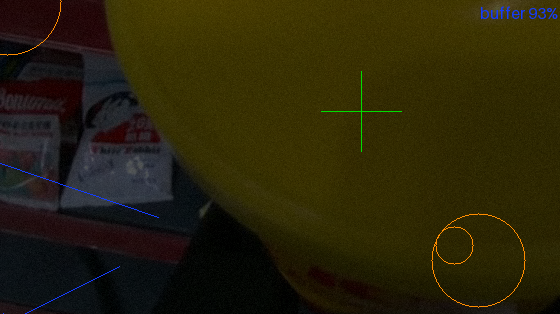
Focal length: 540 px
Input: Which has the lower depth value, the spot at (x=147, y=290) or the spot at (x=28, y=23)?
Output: the spot at (x=28, y=23)
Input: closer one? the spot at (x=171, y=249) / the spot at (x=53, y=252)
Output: the spot at (x=171, y=249)
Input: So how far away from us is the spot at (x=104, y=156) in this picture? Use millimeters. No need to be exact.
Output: approx. 734 mm
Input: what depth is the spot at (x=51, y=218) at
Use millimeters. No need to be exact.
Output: approx. 742 mm
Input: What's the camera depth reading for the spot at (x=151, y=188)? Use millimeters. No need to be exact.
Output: approx. 725 mm
